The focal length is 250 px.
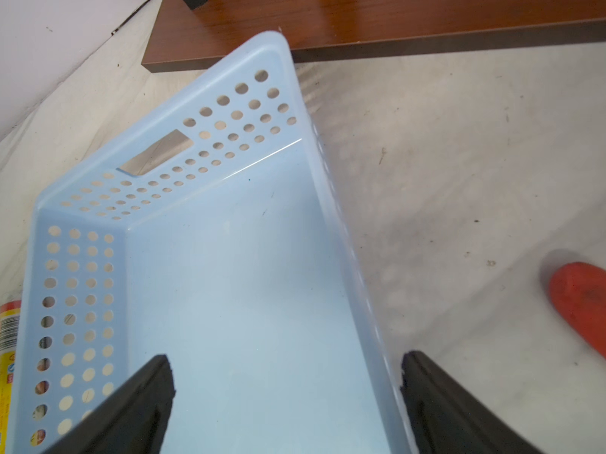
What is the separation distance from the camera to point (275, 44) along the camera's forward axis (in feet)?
0.48

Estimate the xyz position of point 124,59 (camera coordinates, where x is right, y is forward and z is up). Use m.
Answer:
(-0.268, 0.357, 0.233)

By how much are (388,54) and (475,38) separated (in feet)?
0.18

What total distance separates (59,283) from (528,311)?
0.35 m

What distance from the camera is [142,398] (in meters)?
0.08

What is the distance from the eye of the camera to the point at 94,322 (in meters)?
0.23

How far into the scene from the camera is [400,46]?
19.2cm

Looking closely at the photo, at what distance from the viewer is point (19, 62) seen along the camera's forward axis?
0.38 metres

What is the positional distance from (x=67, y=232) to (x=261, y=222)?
20.0 cm

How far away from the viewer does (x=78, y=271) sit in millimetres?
236

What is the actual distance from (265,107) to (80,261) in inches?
9.17

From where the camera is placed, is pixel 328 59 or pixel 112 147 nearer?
pixel 112 147

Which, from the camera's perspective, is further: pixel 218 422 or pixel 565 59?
pixel 218 422

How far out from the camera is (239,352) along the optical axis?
0.661 feet

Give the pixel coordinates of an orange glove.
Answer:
(603, 310)

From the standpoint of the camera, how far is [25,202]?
0.40 meters

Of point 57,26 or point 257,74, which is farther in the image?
point 57,26

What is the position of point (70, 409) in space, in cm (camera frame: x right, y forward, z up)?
(-19.6, 20.2, -14.3)
